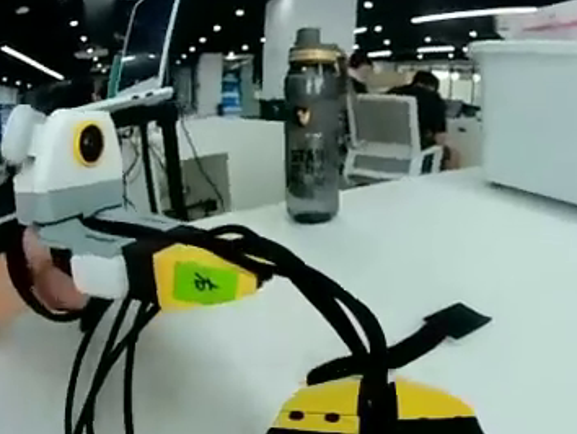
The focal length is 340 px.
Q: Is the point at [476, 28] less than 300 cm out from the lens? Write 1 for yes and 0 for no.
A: 0
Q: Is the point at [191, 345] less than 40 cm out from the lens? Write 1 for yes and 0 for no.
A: 1
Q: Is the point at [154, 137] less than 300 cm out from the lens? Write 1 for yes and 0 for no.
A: 1
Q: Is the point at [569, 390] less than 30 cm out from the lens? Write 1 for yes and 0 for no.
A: 1
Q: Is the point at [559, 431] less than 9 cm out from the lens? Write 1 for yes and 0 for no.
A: 0
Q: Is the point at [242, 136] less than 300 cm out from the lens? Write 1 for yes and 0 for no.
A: 1
